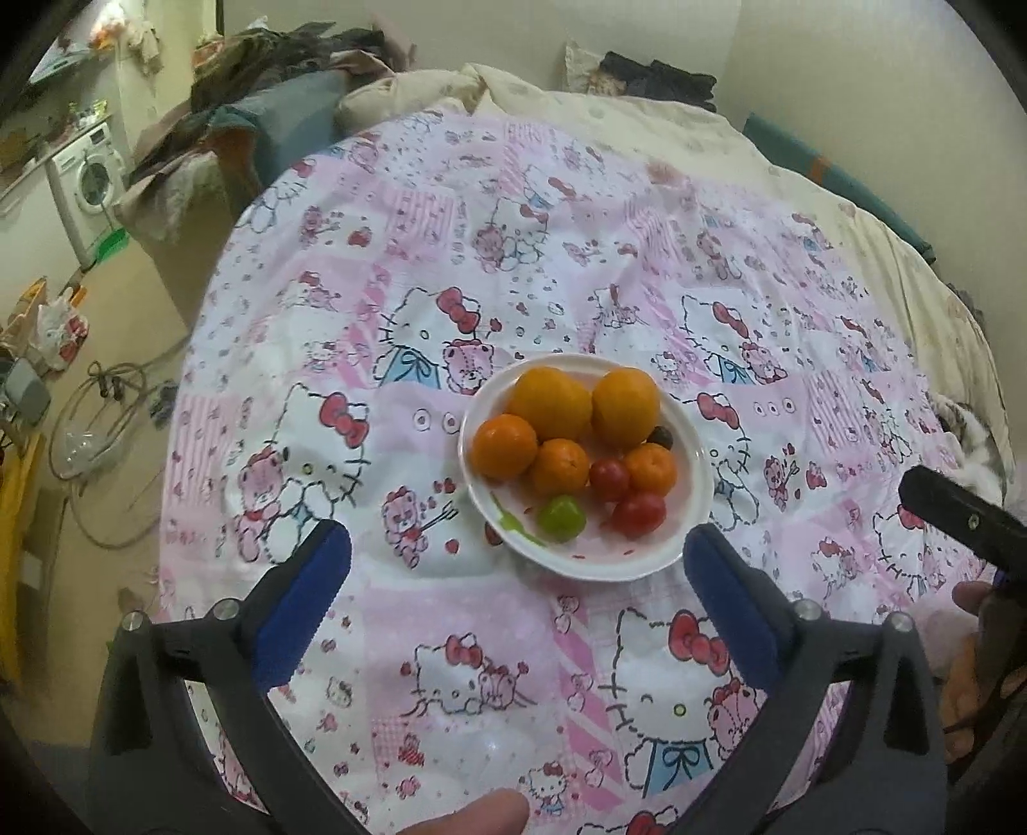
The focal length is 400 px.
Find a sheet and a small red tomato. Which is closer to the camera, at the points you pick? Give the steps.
Sheet: at (447, 245), depth ~ 43.8 cm
Small red tomato: at (608, 476), depth ~ 26.8 cm
Compare the depths: 26.8 < 43.8
Closer: small red tomato
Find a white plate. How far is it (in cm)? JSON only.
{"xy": [601, 555], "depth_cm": 25.1}
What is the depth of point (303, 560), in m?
0.084
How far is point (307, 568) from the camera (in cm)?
8.2
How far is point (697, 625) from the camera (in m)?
0.229
